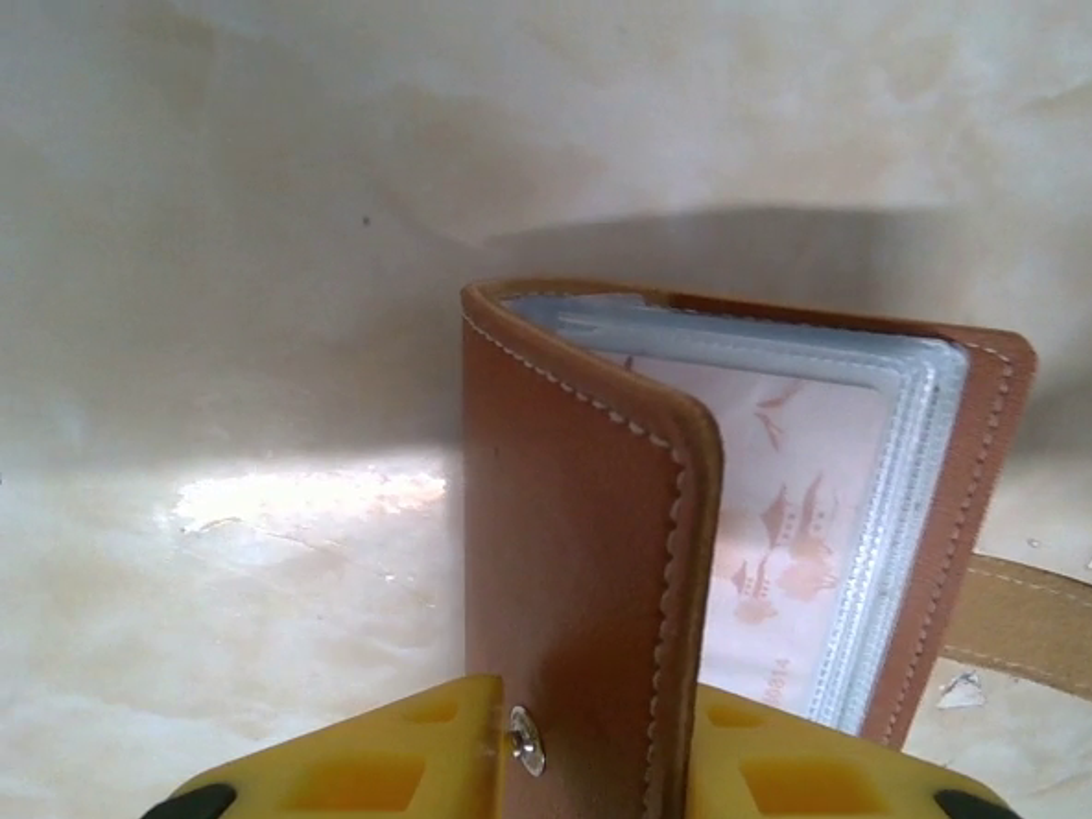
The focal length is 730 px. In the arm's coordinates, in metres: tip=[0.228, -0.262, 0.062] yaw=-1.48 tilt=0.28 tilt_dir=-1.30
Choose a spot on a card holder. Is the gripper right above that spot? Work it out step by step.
Card holder: at (581, 556)
Going straight down, the gripper lands at: (584, 713)
Error right in the picture ≈ -0.002 m
Error up in the picture ≈ 0.027 m
Picture right, in the arm's axes = (cos(yaw), sin(yaw)) = (cos(-1.48), sin(-1.48)) = (0.091, -0.996)
Picture up, in the arm's axes = (-sin(yaw), cos(yaw)) = (0.996, 0.091)
Move = error right × picture right + error up × picture up = -0.002 × (0.091, -0.996) + 0.027 × (0.996, 0.091) = (0.027, 0.004) m
Goal = tip + move = (0.228, -0.262) + (0.027, 0.004) = (0.255, -0.258) m
Distance to move = √(0.027² + 0.004²) = 0.027 m
Lined up (within 0.02 m)? 0.027 ≥ 0.02, so no
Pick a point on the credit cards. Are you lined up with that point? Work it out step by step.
Credit cards: at (784, 535)
Going straight down, the gripper lands at: (584, 713)
Error right in the picture ≈ 0.046 m
Error up in the picture ≈ 0.004 m
Picture right, in the arm's axes = (cos(yaw), sin(yaw)) = (cos(-1.48), sin(-1.48)) = (0.091, -0.996)
Picture up, in the arm's axes = (-sin(yaw), cos(yaw)) = (0.996, 0.091)
Move = error right × picture right + error up × picture up = 0.046 × (0.091, -0.996) + 0.004 × (0.996, 0.091) = (0.008, -0.045) m
Goal = tip + move = (0.228, -0.262) + (0.008, -0.045) = (0.236, -0.307) m
Distance to move = √(0.008² + (-0.045)²) = 0.046 m
Lined up (within 0.02 m)? 0.046 ≥ 0.02, so no
